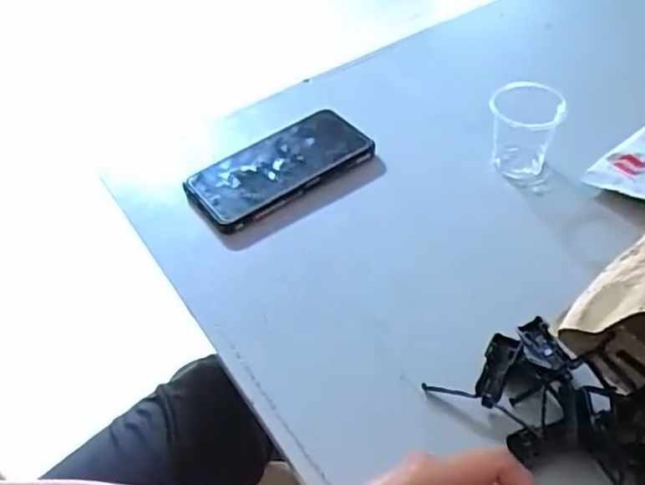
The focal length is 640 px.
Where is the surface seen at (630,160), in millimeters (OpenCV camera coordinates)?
(272, -72, 566)

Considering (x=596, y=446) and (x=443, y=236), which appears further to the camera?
(x=443, y=236)

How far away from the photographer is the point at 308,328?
1.696 ft

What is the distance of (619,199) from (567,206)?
43 mm

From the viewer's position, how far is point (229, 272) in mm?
529

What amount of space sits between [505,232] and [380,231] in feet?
0.35

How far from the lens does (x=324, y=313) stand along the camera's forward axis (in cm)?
52.3

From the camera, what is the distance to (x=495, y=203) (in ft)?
1.86

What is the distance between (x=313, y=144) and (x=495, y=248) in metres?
0.20

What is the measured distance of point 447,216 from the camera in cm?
57.1

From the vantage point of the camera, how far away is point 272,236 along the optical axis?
543mm

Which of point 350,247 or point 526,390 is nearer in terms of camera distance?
point 526,390

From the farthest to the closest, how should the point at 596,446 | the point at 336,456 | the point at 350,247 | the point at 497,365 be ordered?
the point at 350,247
the point at 336,456
the point at 497,365
the point at 596,446

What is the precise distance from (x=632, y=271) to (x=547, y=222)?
146 mm

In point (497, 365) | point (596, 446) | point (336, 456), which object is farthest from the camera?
point (336, 456)

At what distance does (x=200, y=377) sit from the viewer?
58.5 centimetres

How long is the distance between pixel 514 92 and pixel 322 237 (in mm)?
215

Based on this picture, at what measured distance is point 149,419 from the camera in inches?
22.24

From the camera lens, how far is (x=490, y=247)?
55.1cm

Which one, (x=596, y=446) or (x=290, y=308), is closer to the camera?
(x=596, y=446)

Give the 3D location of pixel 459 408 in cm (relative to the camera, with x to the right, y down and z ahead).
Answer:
(9.2, 11.1, 42.9)

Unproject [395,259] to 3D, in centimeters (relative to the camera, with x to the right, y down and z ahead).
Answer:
(6.3, 1.5, 55.3)

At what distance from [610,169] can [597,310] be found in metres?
0.20
